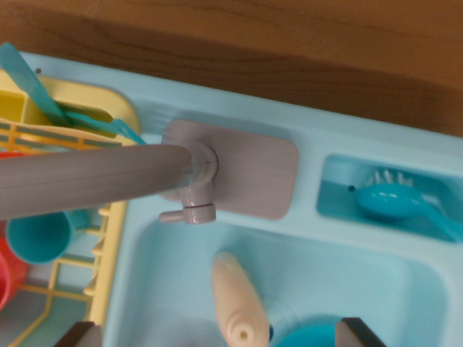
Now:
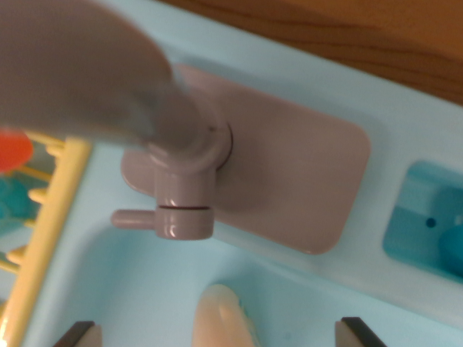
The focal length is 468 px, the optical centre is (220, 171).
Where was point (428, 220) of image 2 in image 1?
[349, 187]
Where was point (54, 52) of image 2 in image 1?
[171, 172]
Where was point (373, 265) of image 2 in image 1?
[312, 220]
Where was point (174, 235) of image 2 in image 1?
[195, 222]
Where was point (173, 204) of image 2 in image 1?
[192, 205]
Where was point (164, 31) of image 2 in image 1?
[165, 99]
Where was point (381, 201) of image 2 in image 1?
[311, 182]
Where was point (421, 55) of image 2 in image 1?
[337, 71]
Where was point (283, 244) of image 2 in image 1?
[257, 217]
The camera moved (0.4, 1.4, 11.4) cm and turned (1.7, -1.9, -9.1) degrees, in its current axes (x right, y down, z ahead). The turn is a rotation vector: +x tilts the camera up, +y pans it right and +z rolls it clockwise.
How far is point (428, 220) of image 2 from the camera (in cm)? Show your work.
Same point in image 1: (349, 187)
Lens distortion: small
Without the rotation = (349, 187) rotated by (-1.7, 1.9, 9.1) degrees = (361, 223)
Shift in x = 361 - 428 = -67 px
Pixels from centre = 361 - 220 = 141 px
Depth = (focal length * move right - pixels from centre * move ahead) / shift = (468 * 0.4 - 141 * 11.4) / (-67) = (187.2 - 1607.4) / (-67) = -1420.2 / (-67) = 21.2 cm
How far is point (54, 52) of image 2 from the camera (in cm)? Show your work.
Same point in image 1: (171, 172)
Lens distortion: small
Without the rotation = (171, 172) rotated by (-1.7, 1.9, 9.1) degrees = (186, 179)
Shift in x = 186 - 54 = 132 px
Pixels from centre = 186 - 220 = -34 px
Depth = (focal length * move right - pixels from centre * move ahead) / shift = (468 * 0.4 - (-34) * 11.4) / 132 = (187.2 - (-387.6)) / 132 = 574.8 / 132 = 4.4 cm
